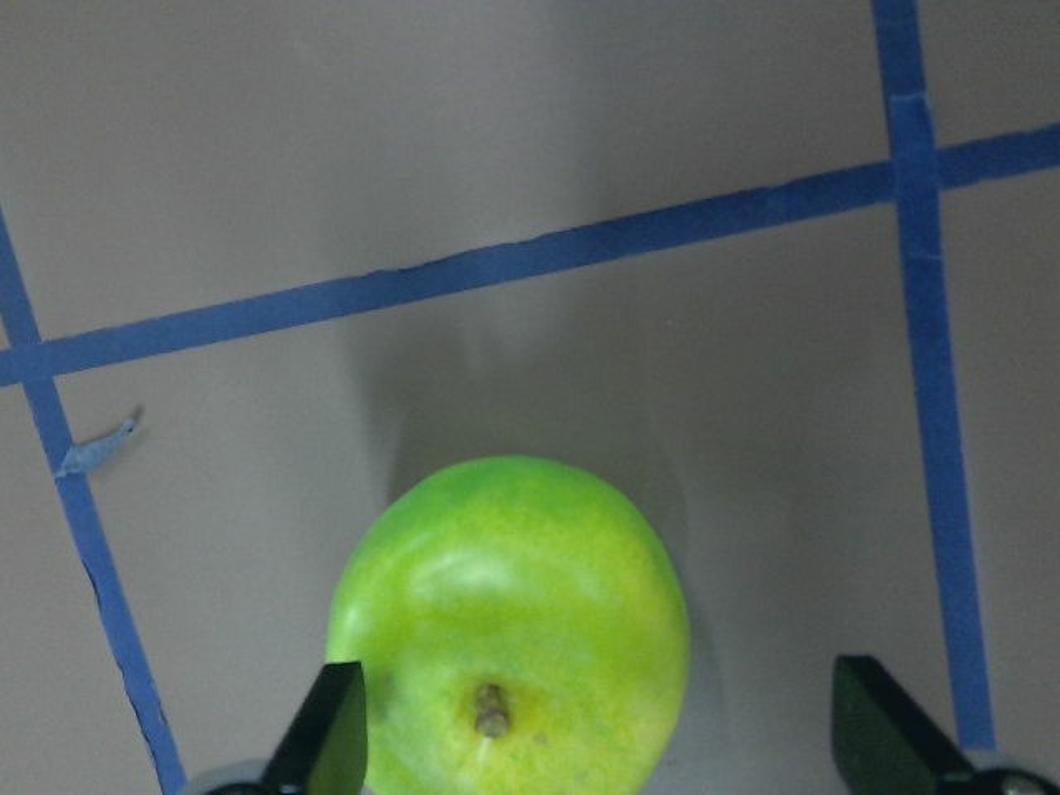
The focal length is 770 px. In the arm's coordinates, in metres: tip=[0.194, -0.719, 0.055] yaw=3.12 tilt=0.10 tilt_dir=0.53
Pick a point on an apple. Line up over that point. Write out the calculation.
Apple: at (509, 611)
Spot straight below the gripper: (594, 675)
Offset right in the image ~ -0.017 m
Offset up in the image ~ 0.015 m
Image right, in the arm's axes = (cos(yaw), sin(yaw)) = (cos(3.12), sin(3.12)) = (-1.000, 0.022)
Image up, in the arm's axes = (-sin(yaw), cos(yaw)) = (-0.022, -1.000)
Move = offset right * image right + offset up * image up = -0.017 * (-1.000, 0.022) + 0.015 * (-0.022, -1.000) = (0.017, -0.015) m
New position = tip + move = (0.194, -0.719) + (0.017, -0.015) = (0.211, -0.734) m
Distance to move = sqrt(0.017**2 + (-0.015)**2) = 0.023 m
Already lined up (within 0.02 m)? 0.023 >= 0.02, so no
